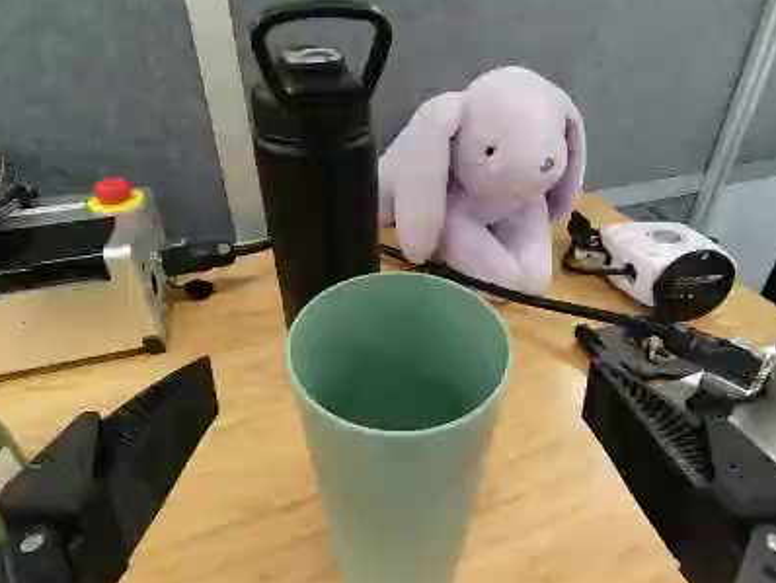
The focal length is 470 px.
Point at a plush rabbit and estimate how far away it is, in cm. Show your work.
Pixel: (500, 176)
Endpoints: (455, 268), (509, 66)
Span in the image = sqrt((509 - 455)**2 + (268 - 66)**2) = 209 px
True span ~ 19.3 cm
Distance from the camera = focal length * true span / span in the image = 470 * 19.3 / 209 = 43.4 cm
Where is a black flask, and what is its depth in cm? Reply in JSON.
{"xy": [318, 184], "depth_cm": 25.2}
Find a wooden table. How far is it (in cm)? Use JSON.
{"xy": [248, 576], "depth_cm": 25.7}
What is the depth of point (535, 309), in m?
0.455
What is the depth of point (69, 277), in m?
0.349
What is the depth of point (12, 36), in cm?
42.4
